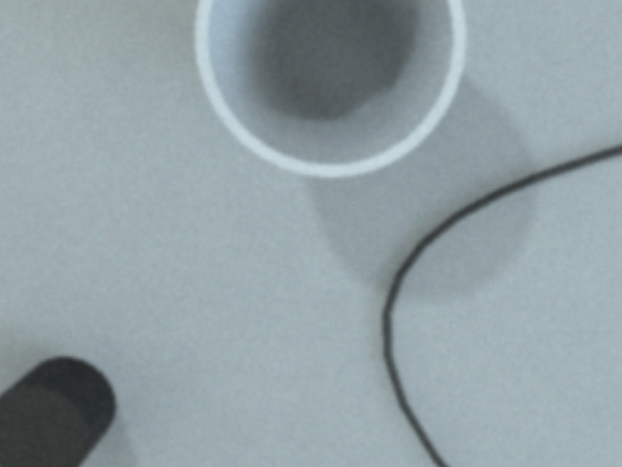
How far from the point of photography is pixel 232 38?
0.227 metres

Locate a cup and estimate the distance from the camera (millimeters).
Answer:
(330,35), 275 millimeters

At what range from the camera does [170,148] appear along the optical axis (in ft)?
0.949

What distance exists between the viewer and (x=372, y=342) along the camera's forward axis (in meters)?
0.295

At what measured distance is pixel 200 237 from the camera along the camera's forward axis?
0.963 ft

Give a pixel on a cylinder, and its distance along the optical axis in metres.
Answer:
[50,421], 0.276 metres

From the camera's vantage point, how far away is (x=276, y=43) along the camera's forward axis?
0.273 metres

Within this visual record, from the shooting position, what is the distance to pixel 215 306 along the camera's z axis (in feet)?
0.975
